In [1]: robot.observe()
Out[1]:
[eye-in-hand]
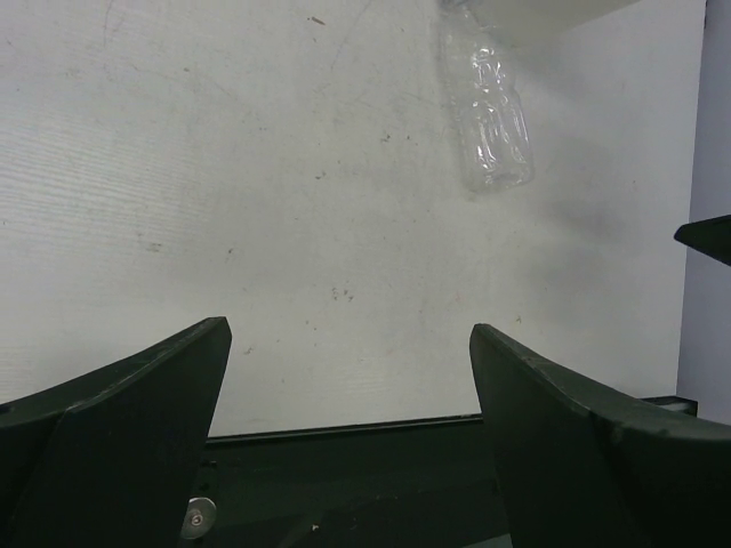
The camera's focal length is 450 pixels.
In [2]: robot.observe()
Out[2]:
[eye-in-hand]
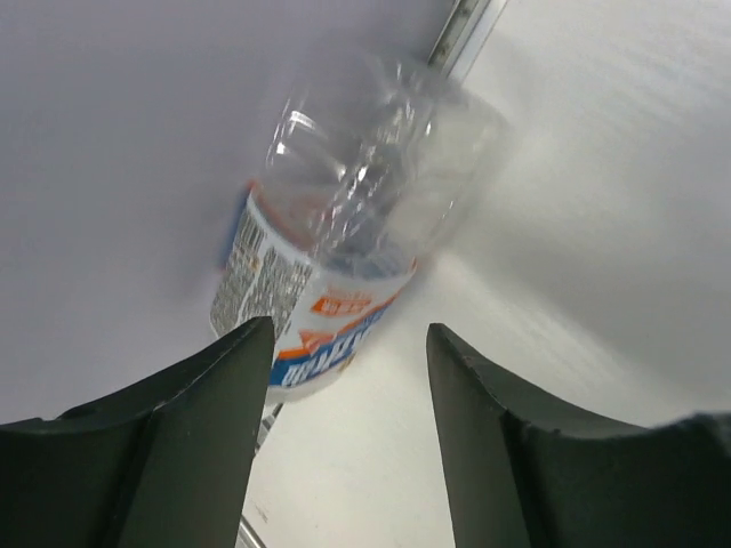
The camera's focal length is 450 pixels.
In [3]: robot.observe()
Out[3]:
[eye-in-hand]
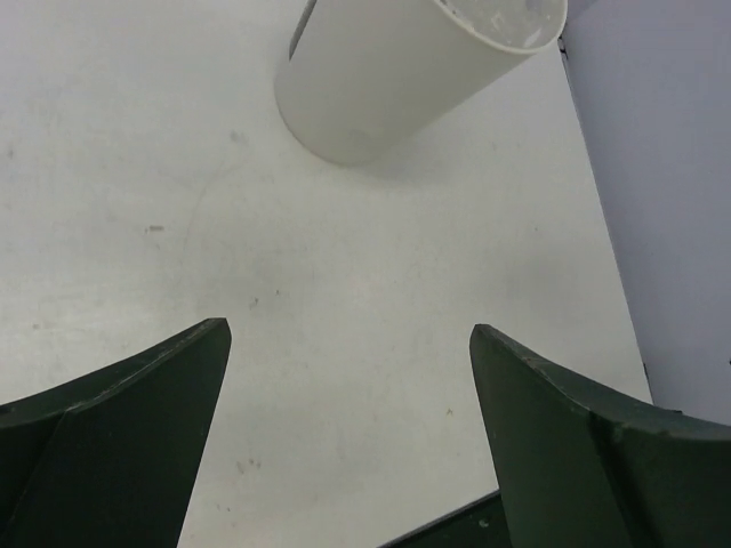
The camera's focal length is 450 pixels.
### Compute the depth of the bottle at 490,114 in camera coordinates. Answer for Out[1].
About 49.0 centimeters.

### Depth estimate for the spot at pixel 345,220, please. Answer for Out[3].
About 51.8 centimeters.

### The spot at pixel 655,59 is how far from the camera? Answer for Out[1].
About 67.9 centimeters.

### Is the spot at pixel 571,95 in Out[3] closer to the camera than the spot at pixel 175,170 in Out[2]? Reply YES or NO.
NO.

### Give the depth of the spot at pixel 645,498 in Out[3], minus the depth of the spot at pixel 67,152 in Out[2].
-6.7 centimeters.

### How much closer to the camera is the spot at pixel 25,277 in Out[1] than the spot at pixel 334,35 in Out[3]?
8.9 centimeters.

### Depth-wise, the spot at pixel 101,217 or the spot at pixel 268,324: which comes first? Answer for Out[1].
The spot at pixel 101,217.

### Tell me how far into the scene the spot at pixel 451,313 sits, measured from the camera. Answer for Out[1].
About 46.9 centimeters.

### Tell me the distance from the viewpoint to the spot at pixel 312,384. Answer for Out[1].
About 38.6 centimeters.

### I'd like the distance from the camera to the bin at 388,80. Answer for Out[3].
About 36.3 centimeters.

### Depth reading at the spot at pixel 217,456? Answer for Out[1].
About 34.5 centimeters.

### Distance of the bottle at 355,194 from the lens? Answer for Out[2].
About 20.3 centimeters.

